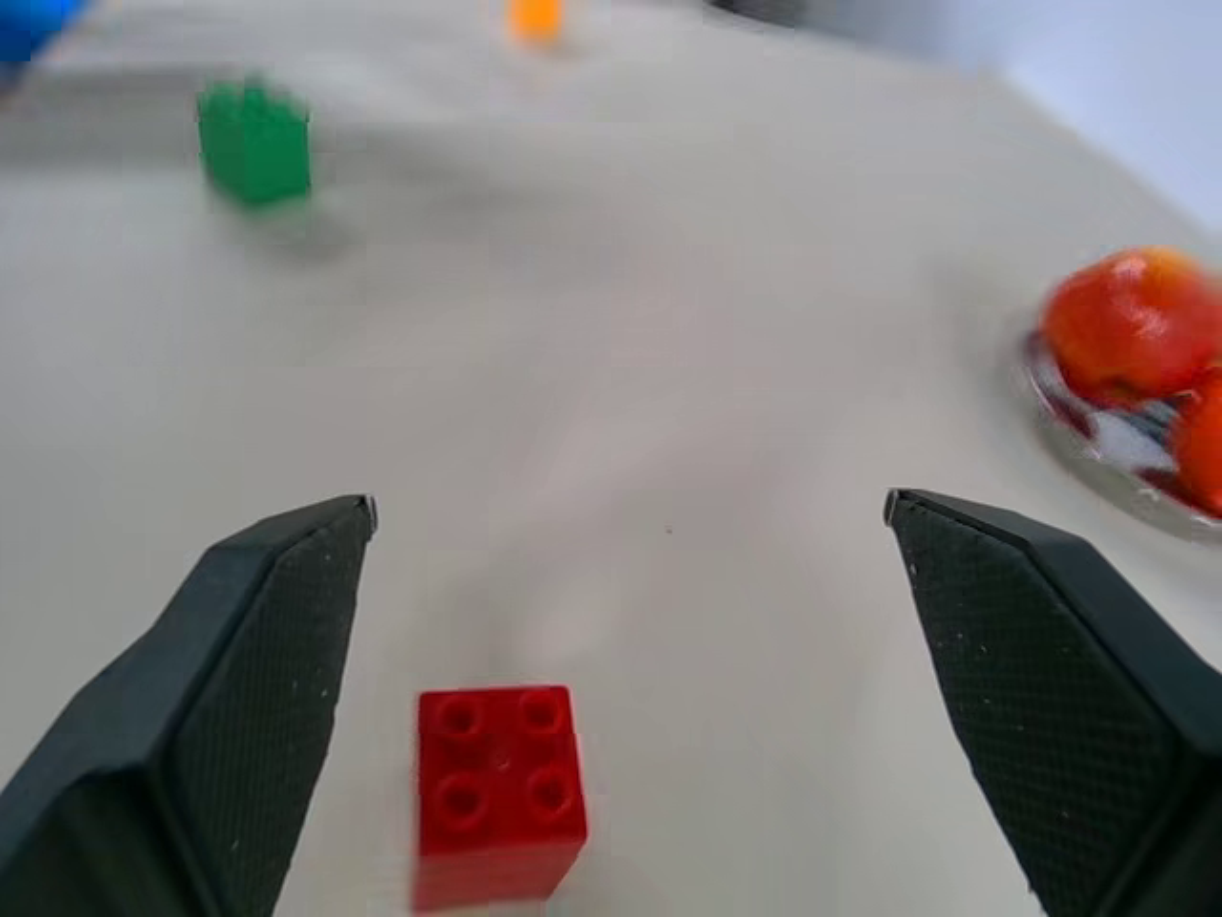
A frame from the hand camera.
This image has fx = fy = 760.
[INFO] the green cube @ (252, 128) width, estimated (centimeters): 4
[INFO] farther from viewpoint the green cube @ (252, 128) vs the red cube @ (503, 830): green cube
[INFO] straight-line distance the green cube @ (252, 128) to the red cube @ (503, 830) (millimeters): 279
